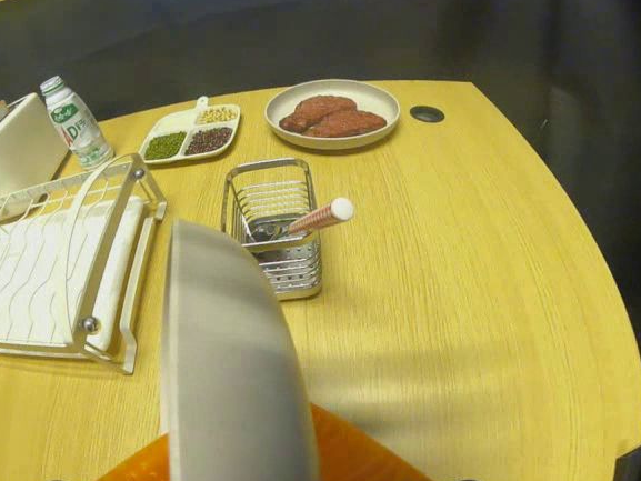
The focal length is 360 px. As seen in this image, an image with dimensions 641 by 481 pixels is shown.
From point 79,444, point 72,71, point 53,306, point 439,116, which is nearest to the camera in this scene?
point 79,444

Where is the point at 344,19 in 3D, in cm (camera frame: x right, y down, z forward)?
(6.6, -48.8, 57.7)

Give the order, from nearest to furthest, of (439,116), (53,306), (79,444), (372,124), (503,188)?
(79,444) → (53,306) → (503,188) → (372,124) → (439,116)

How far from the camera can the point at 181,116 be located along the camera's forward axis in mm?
576

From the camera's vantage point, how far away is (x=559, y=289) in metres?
0.303

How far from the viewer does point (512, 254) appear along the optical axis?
33.5cm

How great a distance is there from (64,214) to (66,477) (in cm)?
38.9

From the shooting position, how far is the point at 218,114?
0.559 m

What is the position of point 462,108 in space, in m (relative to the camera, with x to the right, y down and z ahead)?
(0.246, -0.257, 0.547)

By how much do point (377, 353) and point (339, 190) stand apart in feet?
0.722

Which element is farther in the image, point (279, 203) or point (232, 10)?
point (232, 10)

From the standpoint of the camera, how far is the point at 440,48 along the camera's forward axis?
2.048 feet

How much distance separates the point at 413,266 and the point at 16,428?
46.0cm

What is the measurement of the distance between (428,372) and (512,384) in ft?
0.253

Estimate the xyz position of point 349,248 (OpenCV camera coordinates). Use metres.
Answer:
(0.029, 0.008, 0.357)

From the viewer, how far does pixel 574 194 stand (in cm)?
68.3

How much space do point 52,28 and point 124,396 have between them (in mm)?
796

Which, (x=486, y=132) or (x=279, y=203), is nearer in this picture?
(x=279, y=203)

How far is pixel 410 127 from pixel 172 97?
0.500m

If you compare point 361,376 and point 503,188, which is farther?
point 503,188

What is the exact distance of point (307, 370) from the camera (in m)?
0.275

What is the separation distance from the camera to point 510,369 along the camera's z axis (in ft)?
0.843

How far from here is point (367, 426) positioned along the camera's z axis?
0.784 feet
